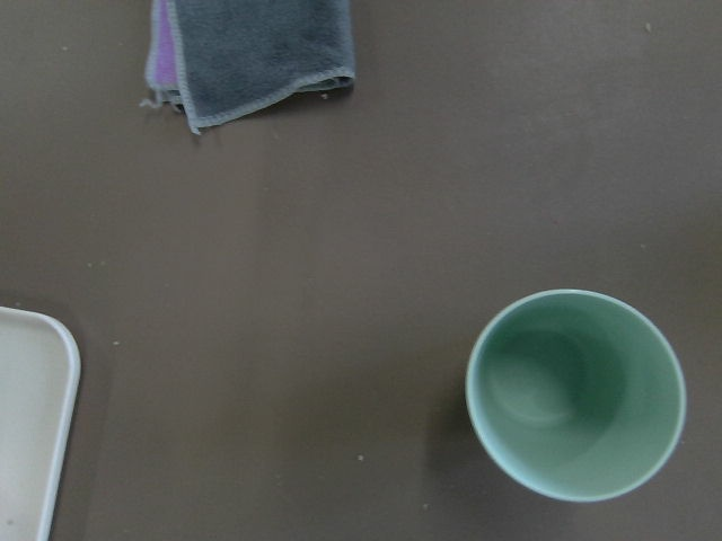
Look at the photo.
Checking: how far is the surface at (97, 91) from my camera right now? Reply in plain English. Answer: The surface at (97, 91) is at a depth of 34 cm.
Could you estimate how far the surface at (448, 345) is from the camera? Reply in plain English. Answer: The estimated depth of the surface at (448, 345) from the camera is 28 cm.
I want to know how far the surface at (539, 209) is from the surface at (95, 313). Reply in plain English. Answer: Measured in 3D, the distance from the surface at (539, 209) to the surface at (95, 313) is 27 cm.
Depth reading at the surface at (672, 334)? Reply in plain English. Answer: In this image, the depth of the surface at (672, 334) is roughly 26 cm.
